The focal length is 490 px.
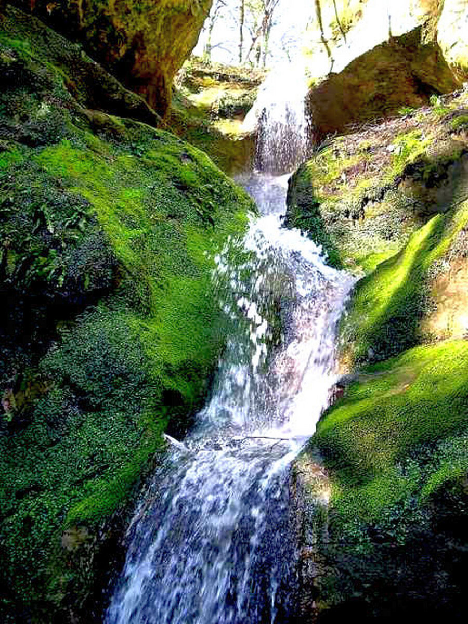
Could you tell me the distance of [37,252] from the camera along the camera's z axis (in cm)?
510

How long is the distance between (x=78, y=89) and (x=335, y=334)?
19.5ft

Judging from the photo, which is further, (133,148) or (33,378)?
(133,148)

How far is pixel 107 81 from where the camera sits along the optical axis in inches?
341

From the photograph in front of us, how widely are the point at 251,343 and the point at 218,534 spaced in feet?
9.01

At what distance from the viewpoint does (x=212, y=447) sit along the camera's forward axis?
4.52m

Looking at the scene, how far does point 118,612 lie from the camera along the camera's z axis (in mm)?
3592

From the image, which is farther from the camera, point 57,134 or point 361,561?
point 57,134

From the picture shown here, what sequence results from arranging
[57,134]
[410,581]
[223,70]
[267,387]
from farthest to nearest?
[223,70] > [57,134] > [267,387] > [410,581]

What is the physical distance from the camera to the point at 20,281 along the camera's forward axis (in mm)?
4922

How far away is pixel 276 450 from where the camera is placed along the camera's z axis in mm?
3975

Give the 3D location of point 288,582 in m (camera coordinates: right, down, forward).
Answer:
(0.33, 1.65, 2.99)

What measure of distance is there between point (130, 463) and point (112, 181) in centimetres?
395

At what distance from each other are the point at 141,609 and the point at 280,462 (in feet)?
4.75

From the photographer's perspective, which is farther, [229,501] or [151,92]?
[151,92]

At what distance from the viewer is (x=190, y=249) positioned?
6602 mm

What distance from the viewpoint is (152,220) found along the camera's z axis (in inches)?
258

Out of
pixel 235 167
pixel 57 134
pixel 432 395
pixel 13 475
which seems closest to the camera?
pixel 432 395

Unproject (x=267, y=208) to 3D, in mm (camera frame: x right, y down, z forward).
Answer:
(799, -2510, 11867)

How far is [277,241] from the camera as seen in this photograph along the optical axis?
7.75 metres

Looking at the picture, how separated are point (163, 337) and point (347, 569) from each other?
10.1 ft

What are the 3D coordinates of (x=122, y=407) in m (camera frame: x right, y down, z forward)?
(-1.05, 0.90, 4.62)

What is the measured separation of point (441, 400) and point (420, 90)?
1133 centimetres
